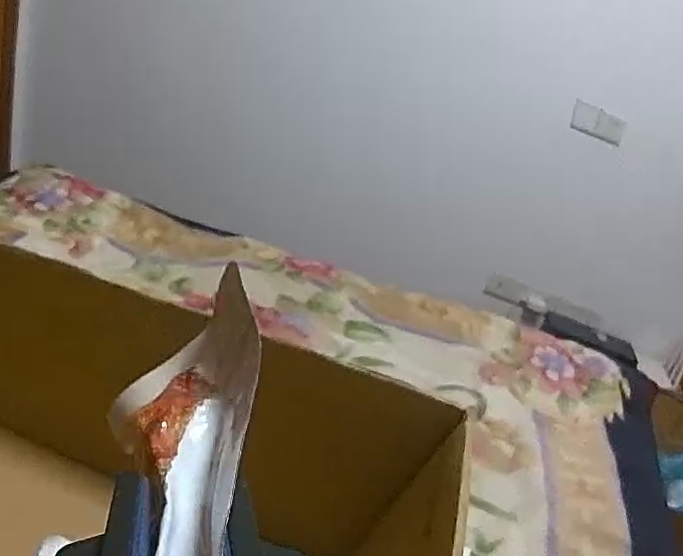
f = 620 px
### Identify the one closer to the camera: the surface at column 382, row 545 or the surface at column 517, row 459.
The surface at column 382, row 545.

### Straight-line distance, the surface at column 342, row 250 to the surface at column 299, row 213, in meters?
0.18 meters.

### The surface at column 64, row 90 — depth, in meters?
1.97 meters.

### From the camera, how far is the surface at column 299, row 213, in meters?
2.02 meters.

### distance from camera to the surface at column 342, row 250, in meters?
2.05 meters.

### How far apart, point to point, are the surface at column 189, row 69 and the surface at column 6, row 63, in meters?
0.67 meters.

